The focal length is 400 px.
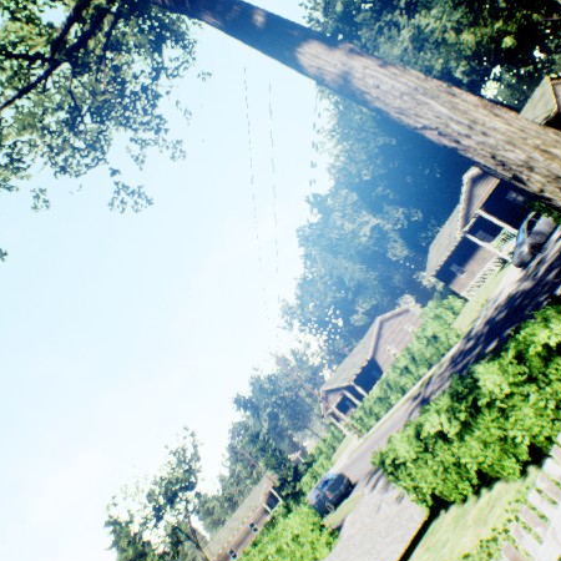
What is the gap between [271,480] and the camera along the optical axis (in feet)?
229

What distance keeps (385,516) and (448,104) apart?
1541cm

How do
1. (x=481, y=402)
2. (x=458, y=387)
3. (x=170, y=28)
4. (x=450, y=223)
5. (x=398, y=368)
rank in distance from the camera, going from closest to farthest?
(x=481, y=402), (x=458, y=387), (x=170, y=28), (x=398, y=368), (x=450, y=223)

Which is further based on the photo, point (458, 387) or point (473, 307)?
point (473, 307)

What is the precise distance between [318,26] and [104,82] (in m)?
57.0

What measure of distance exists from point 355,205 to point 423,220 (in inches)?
407

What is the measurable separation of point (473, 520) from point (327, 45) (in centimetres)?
972

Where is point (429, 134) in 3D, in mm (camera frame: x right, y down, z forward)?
(1527, -1544, 4188)

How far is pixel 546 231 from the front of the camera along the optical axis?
26.1m

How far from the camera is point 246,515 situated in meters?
72.8

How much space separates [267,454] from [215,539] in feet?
81.6

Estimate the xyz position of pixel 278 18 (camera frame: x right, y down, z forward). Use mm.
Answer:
(-28, -3462, 4924)

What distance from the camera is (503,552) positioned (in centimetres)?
364

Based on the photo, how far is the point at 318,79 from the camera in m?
4.72

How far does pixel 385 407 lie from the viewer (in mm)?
40322

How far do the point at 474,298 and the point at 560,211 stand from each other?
4200 centimetres

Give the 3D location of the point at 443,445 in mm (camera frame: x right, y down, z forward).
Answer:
(3530, 3576, 9769)

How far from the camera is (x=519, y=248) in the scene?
86.4 feet

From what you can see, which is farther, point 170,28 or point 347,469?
point 347,469

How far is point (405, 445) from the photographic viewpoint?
35.2ft

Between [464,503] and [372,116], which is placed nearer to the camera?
[464,503]

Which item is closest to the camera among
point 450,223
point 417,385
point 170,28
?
point 170,28

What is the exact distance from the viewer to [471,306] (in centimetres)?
3962
